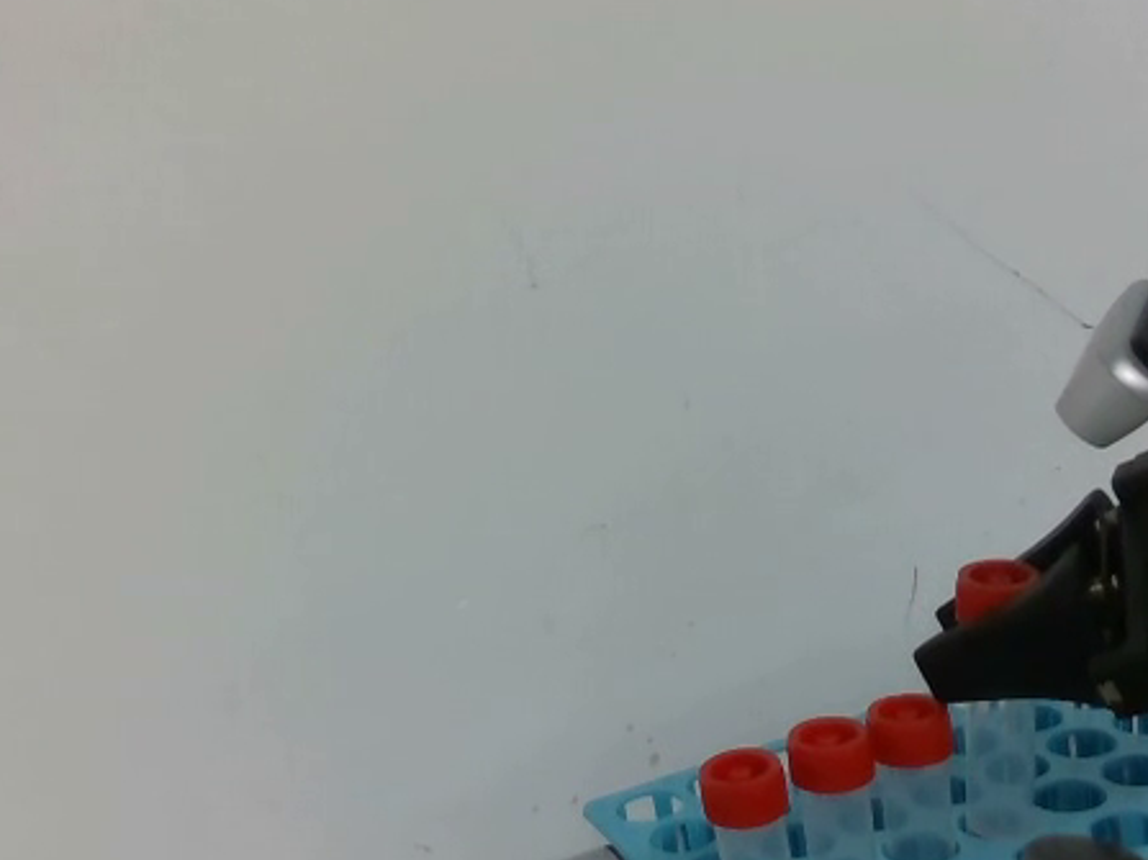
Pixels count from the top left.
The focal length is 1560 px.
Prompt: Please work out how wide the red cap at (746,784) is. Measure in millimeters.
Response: 28 mm

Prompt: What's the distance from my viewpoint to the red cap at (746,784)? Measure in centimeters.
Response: 49.9 cm

